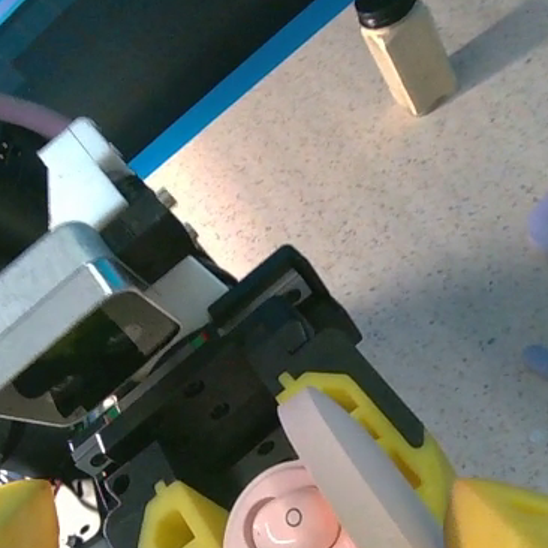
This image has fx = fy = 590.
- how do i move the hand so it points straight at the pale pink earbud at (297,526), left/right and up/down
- right: 1.1 centimeters / down: 3.4 centimeters
